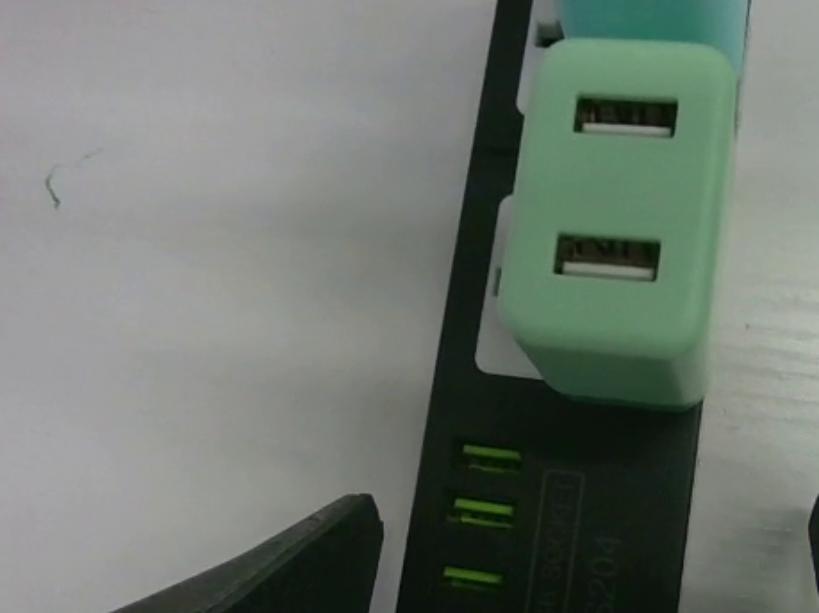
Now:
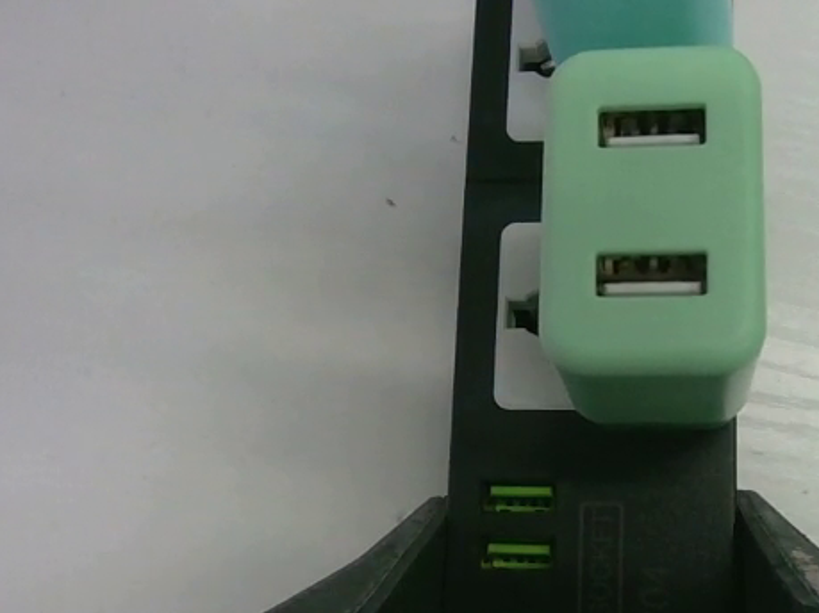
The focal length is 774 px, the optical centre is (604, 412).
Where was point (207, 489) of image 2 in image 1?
hidden
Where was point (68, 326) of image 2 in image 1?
[301, 273]
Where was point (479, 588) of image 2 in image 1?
moved
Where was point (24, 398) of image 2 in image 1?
[266, 344]
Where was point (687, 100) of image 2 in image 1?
moved
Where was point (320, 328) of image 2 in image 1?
hidden
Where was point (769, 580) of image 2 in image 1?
on the gripper
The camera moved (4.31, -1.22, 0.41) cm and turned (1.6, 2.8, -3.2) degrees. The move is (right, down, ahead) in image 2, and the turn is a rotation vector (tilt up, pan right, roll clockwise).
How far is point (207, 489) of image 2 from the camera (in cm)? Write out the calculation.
Same point in image 1: hidden, so can't triangulate
Depth ~ 16.3 cm
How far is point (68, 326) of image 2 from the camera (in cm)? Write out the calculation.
Same point in image 1: (301, 273)
Lens distortion: small
Corrected for the turn = (301, 273) rotated by (-1.6, -2.8, 3.2) degrees = (266, 275)
Parallax in x = 266 - 68 = 198 px
Pixels from centre = 266 - 604 = -338 px
Depth = (focal length * move right - pixels from centre * move ahead) / parallax = (774 * 4.31 - (-338) * 0.41) / 198 = (3335.94 - (-138.58)) / 198 = 3474.52 / 198 = 17.5 cm
